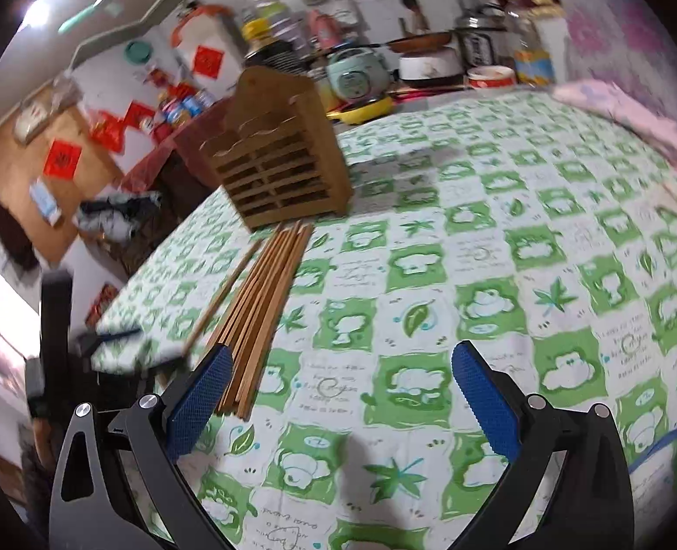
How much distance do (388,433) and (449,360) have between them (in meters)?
0.05

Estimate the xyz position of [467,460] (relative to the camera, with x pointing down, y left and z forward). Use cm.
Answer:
(8.6, -5.9, 9.2)

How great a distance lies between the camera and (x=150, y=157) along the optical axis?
55.92 inches

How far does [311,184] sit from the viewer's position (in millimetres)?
275

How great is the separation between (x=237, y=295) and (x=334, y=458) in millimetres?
184

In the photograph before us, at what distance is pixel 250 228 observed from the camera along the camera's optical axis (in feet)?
1.14

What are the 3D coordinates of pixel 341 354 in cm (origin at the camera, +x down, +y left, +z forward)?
(5.0, -0.2, 16.5)

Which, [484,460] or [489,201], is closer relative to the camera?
[484,460]

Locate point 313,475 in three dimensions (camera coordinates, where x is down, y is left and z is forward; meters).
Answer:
(0.106, 0.014, 0.112)

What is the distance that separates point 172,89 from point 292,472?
11.015ft

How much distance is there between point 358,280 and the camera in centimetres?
20.7

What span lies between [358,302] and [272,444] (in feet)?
0.37

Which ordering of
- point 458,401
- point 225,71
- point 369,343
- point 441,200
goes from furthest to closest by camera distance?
point 225,71 → point 441,200 → point 369,343 → point 458,401

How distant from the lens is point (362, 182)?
0.33 metres

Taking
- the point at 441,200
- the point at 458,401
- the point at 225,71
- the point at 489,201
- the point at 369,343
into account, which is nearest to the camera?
the point at 458,401

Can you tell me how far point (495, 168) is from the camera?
241 millimetres

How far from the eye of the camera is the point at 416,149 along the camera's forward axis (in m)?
0.35

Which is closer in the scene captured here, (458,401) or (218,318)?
(458,401)

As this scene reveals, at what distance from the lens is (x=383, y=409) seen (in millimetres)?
129

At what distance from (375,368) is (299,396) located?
0.05 meters

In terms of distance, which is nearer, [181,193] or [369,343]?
[369,343]

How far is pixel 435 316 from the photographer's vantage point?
0.16 m

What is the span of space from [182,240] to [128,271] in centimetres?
197.2
